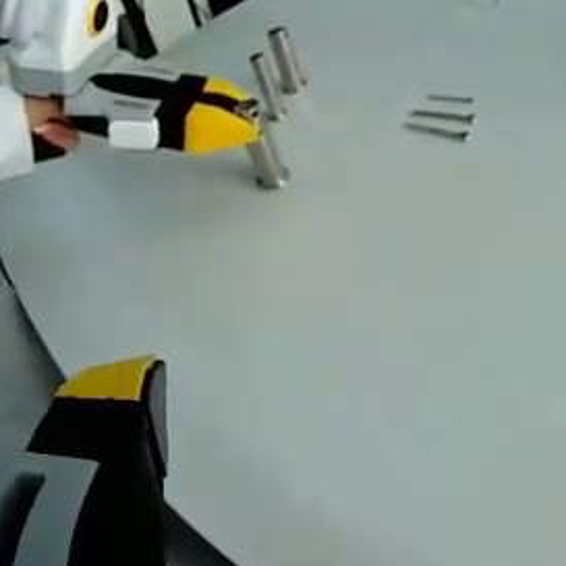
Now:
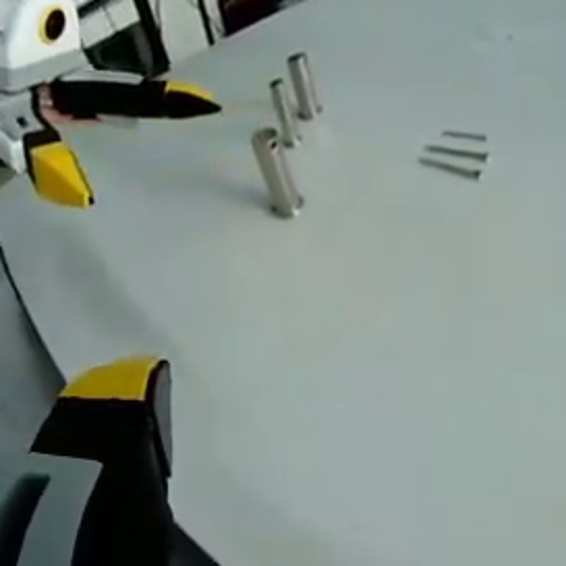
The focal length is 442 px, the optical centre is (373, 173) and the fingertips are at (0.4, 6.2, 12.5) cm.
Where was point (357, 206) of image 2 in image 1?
[343, 176]
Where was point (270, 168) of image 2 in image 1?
[255, 143]
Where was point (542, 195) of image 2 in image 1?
[531, 157]
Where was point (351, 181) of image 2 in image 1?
[337, 151]
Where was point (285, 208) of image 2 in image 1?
[270, 180]
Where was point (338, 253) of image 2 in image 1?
[326, 226]
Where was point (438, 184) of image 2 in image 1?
[426, 150]
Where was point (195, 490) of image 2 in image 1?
[194, 480]
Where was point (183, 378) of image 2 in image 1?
[176, 365]
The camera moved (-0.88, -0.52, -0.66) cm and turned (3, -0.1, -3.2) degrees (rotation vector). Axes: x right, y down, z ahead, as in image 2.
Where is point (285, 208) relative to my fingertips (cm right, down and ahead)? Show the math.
Match in image 1: (270, 180)
Lens distortion: small
Without the rotation = (270, 180) rotated by (-3, 0.1, 3.2) degrees = (270, 197)
Parallax in x = 270 - 285 = -15 px
Pixels from centre = 270 - 373 = -103 px
Depth = (focal length · move right - pixels from centre · move ahead) / parallax = (442 · (-0.88) - (-103) · (-0.66)) / (-15) = (-388.96 - 67.98) / (-15) = -456.94 / (-15) = 30.5 cm
Right of the camera = (x - centre x) · depth / focal length = (285 - 373) · 30.5 / 442 = -6.1 cm
Down from the camera = (y - centre y) · depth / focal length = (208 - 173) · 30.5 / 442 = 2.4 cm
Offset = (right, down, depth) - fingertips = (-6.1, 2.4, 30.5) - (0.4, 6.2, 12.5) = (-6.5, -3.8, 18.0) cm
Between the fingers? no
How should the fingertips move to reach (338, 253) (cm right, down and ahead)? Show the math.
Match in image 1: (326, 226)
Lens distortion: small
Without the rotation = (326, 226) rotated by (-3, 0.1, 3.2) degrees = (323, 247)
Parallax in x = 323 - 338 = -15 px
Pixels from centre = 323 - 373 = -50 px
Depth = (focal length · move right - pixels from centre · move ahead) / parallax = (442 · (-0.88) - (-50) · (-0.66)) / (-15) = (-388.96 - 33) / (-15) = -421.96 / (-15) = 28.1 cm
Right of the camera = (x - centre x) · depth / focal length = (338 - 373) · 28.1 / 442 = -2.2 cm
Down from the camera = (y - centre y) · depth / focal length = (253 - 173) · 28.1 / 442 = 5.1 cm
Offset = (right, down, depth) - fingertips = (-2.2, 5.1, 28.1) - (0.4, 6.2, 12.5) = (-2.6, -1.1, 15.6) cm
Between the fingers? no
